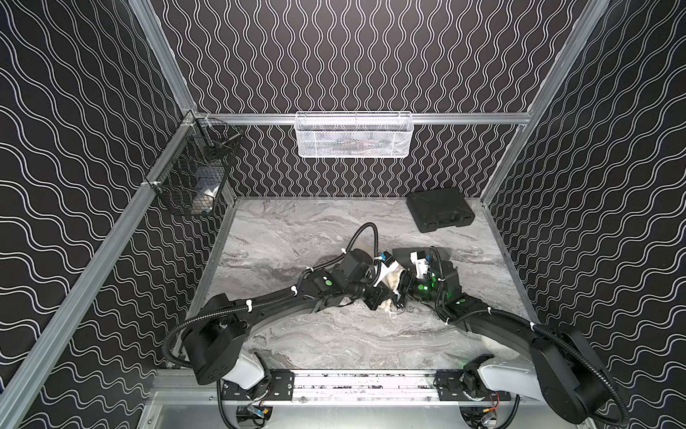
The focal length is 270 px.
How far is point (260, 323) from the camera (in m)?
0.468
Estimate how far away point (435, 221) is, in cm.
106.9
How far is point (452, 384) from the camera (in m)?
0.763
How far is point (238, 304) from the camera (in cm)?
46.8
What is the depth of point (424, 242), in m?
1.077
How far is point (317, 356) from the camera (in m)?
0.815
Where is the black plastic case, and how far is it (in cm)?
(433, 209), 111.9 cm
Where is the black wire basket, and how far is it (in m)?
(203, 144), 0.979 m
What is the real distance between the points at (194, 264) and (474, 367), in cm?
95.3
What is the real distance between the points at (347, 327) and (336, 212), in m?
0.502
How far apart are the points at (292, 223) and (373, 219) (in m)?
0.349
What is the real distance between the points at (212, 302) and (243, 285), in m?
0.538
